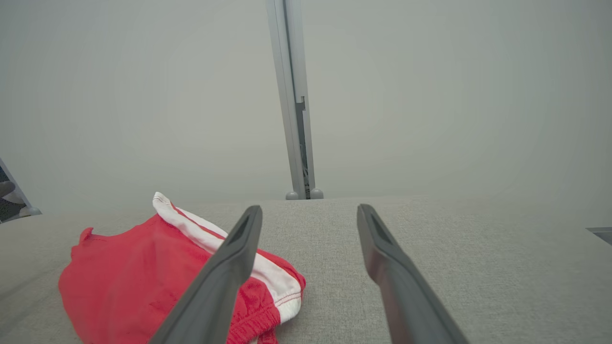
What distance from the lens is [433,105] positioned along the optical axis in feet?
1.869

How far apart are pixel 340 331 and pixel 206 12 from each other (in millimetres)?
665

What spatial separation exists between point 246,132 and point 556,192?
34.40 inches

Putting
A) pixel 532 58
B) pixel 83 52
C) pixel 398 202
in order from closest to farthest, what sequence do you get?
pixel 398 202 → pixel 532 58 → pixel 83 52

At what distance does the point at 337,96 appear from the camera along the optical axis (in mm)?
586

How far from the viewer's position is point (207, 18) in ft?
1.724

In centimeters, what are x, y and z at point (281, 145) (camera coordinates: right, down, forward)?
(-6.5, -12.6, 64.5)

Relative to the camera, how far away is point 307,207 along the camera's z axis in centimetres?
37.0

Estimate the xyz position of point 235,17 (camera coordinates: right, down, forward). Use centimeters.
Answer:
(-15.7, -39.1, 52.3)

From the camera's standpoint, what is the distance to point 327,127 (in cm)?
62.3

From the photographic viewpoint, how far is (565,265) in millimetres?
221

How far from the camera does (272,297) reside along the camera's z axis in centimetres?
18.0

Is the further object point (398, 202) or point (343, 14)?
point (343, 14)

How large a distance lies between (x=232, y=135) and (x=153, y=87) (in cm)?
23.0

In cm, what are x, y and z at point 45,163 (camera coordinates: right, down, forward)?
(-83.7, -8.8, 72.1)

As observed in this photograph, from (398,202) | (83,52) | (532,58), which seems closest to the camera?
(398,202)

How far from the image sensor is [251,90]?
23.18 inches

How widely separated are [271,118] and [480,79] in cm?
50.5

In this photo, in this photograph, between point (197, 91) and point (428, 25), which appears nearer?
point (428, 25)

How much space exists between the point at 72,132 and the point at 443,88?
1024mm

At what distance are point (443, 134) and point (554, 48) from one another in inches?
11.13

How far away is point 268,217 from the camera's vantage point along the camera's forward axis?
1.142 feet
